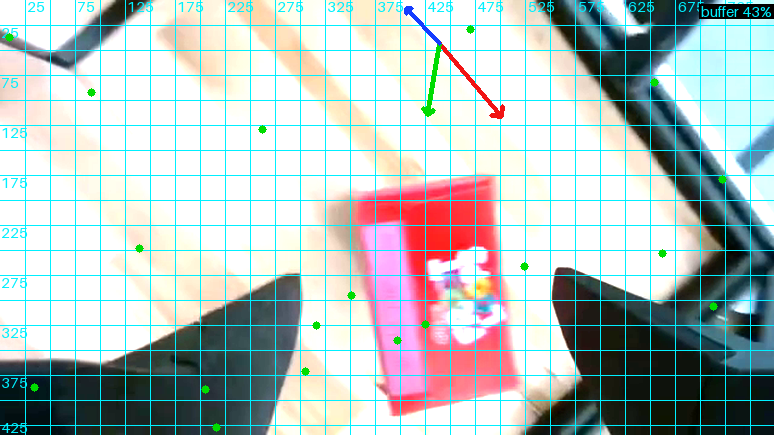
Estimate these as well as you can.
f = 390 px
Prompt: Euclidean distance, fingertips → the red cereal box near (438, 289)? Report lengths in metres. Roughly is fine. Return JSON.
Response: {"estimate_m": 0.01}

